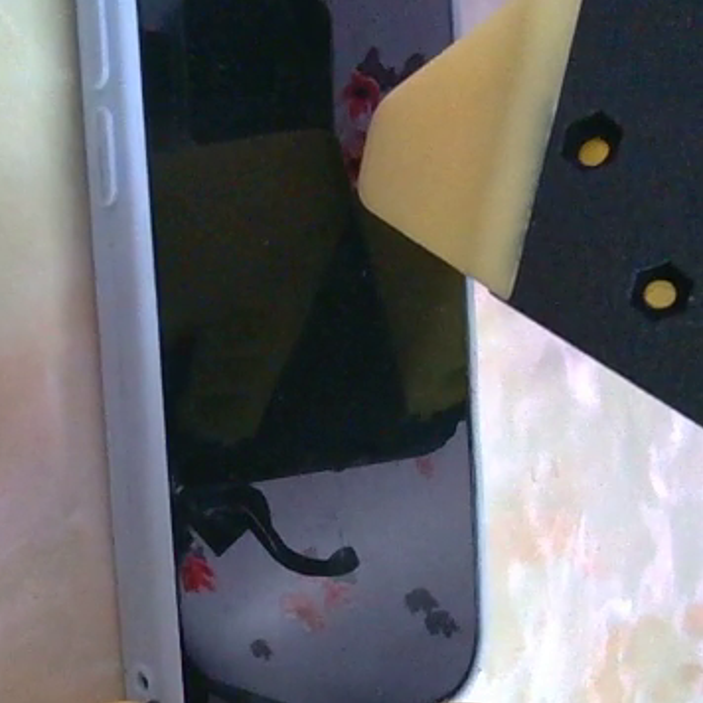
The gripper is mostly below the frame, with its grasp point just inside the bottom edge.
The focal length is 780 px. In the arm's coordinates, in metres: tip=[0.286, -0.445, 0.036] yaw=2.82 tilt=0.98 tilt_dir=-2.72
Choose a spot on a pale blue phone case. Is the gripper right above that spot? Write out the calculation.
Pale blue phone case: at (111, 372)
Spot straight below the gripper: (224, 677)
Offset right in the picture ≈ -0.017 m
Offset up in the picture ≈ 0.039 m
Picture right, in the arm's axes = (cos(yaw), sin(yaw)) = (cos(2.82), sin(2.82)) = (-0.949, 0.316)
Picture up, in the arm's axes = (-sin(yaw), cos(yaw)) = (-0.316, -0.949)
Move = offset right × picture right + offset up × picture up = -0.017 × (-0.949, 0.316) + 0.039 × (-0.316, -0.949) = (0.004, -0.042) m
Target = tip + move = (0.286, -0.445) + (0.004, -0.042) = (0.290, -0.487) m
Distance to move = √(0.004² + (-0.042)²) = 0.042 m
Lined up (within 0.02 m)? 0.042 ≥ 0.02, so no
